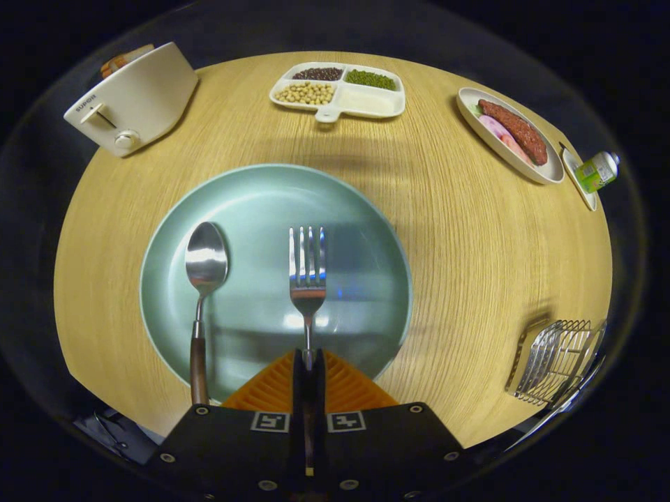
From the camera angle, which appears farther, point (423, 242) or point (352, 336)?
point (423, 242)

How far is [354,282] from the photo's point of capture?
172mm

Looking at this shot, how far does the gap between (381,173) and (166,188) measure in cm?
23.4

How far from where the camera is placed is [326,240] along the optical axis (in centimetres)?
17.8

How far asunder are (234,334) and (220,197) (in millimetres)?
134

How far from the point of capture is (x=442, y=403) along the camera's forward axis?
15.9cm

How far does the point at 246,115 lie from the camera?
227mm

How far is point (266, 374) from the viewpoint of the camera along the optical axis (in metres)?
0.10

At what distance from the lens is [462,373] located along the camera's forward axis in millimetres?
166

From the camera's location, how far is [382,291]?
166 millimetres

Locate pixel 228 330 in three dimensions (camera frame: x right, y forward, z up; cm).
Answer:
(-8.6, 16.3, -7.5)

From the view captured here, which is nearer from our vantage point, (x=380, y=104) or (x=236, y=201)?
(x=236, y=201)

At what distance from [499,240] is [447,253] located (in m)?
0.07

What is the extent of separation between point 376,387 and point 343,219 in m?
0.14

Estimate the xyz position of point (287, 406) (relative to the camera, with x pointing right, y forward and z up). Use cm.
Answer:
(-1.8, 7.3, -7.4)

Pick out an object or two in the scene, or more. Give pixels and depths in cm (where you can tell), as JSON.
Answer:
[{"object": "fork", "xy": [308, 275], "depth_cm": 16.6}, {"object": "table", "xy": [471, 251], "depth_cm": 19.2}, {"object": "plate", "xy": [248, 196], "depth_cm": 18.2}, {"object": "spoon", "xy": [205, 279], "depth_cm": 16.4}, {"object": "toaster", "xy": [132, 105]}, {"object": "wire holder", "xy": [556, 360]}]

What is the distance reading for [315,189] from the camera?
0.585 feet

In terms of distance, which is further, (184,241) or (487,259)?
(487,259)
